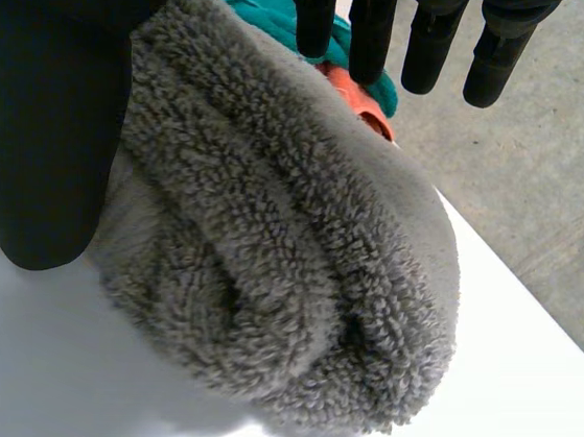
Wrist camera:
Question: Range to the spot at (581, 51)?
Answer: About 0.616 meters

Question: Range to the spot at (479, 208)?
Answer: About 0.679 meters

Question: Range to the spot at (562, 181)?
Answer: About 0.608 meters

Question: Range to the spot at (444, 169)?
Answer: About 0.724 meters

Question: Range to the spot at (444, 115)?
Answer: About 0.739 meters

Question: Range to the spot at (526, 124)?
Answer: About 0.650 meters

